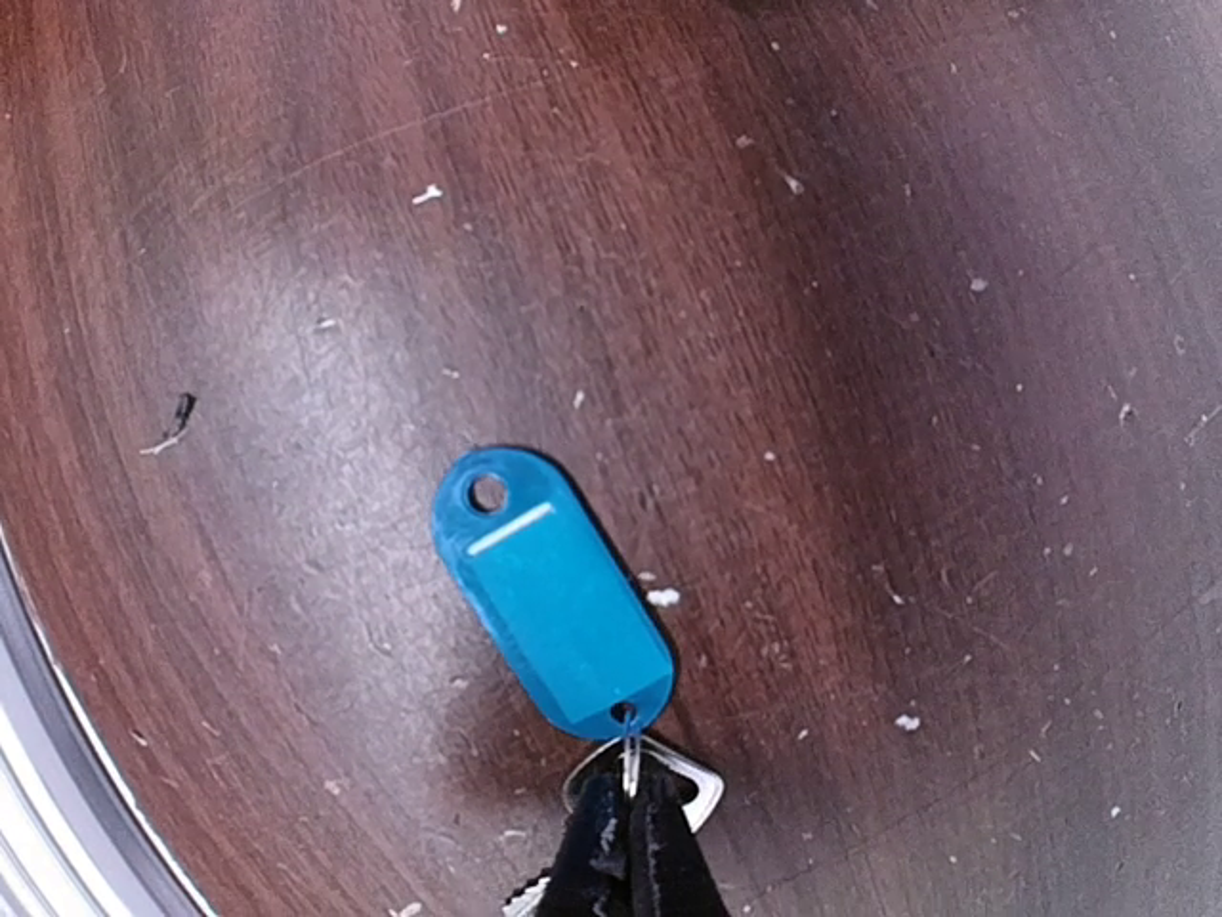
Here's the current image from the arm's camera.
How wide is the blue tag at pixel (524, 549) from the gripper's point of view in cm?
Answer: I'd put it at 2.2 cm.
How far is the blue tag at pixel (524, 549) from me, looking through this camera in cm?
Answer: The blue tag at pixel (524, 549) sits about 9.3 cm away.
